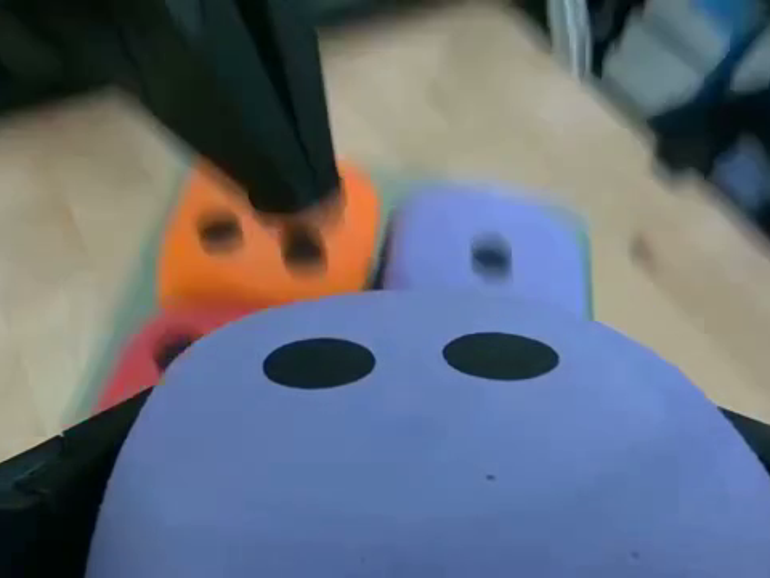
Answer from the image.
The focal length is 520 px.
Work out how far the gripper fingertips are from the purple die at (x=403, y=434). ~0.049 meters
